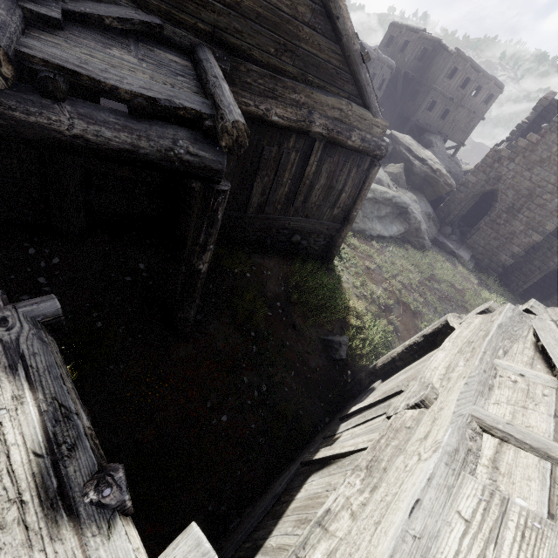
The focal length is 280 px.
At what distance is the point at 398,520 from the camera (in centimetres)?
138

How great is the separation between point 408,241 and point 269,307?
42.0 feet

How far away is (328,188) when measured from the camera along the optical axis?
7.36 metres

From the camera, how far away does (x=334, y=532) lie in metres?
1.59

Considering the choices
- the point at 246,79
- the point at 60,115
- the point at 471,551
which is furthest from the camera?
the point at 246,79

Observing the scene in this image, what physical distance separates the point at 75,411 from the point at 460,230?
25342 mm

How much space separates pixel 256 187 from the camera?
21.4 ft

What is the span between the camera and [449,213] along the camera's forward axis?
805 inches

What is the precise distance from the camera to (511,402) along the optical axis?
2.25 metres

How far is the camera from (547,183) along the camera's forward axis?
16812 millimetres

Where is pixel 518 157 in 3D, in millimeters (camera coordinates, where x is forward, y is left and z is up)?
(17297, -14837, 7540)

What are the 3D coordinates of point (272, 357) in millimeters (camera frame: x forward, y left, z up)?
(6562, 154, -1856)

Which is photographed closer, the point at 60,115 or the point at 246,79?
the point at 60,115

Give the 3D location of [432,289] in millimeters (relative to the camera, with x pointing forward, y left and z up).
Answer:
(12703, -6967, -457)

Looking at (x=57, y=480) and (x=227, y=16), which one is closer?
(x=57, y=480)

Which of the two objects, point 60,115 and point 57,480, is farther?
point 60,115

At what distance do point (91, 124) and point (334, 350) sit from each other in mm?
6598

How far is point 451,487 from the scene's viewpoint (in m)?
1.58

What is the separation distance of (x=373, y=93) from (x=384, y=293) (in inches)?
246

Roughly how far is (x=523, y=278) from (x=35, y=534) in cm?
2607

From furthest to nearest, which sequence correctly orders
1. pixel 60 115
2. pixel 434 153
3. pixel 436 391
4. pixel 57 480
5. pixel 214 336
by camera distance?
pixel 434 153 > pixel 214 336 > pixel 60 115 > pixel 436 391 > pixel 57 480

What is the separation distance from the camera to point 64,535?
3.47 feet

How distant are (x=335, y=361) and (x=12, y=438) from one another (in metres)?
6.83
